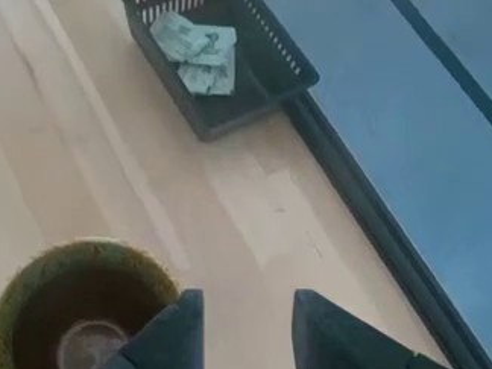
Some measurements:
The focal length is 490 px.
What's the horizontal offset of the brown-gold mug from the tool tip in this view? I need it in mm.

70 millimeters to the left

By how much should the gripper move forward to bring its tips level with the brown-gold mug? I need it in mm.

roughly 174 millimeters

